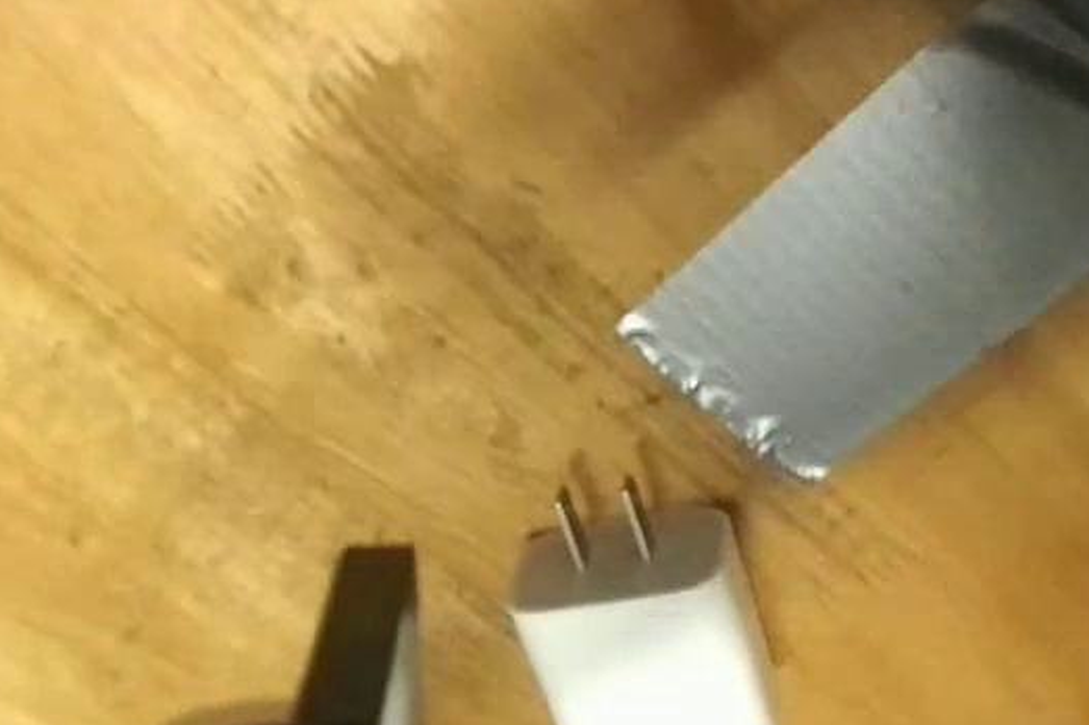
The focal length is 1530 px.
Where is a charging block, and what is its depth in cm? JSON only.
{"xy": [650, 673], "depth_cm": 28.1}
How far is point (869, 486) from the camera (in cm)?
28.2
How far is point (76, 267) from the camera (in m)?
0.282
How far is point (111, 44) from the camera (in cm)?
25.7
